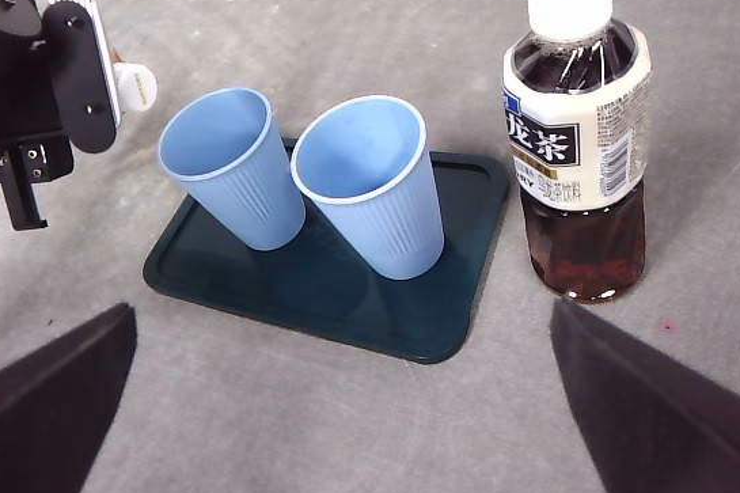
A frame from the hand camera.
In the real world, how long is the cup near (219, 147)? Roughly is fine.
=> I'd put the cup near (219, 147) at 12 cm.
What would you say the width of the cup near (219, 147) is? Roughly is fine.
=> It's about 7 cm across.
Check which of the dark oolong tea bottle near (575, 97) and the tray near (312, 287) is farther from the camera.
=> The tray is further.
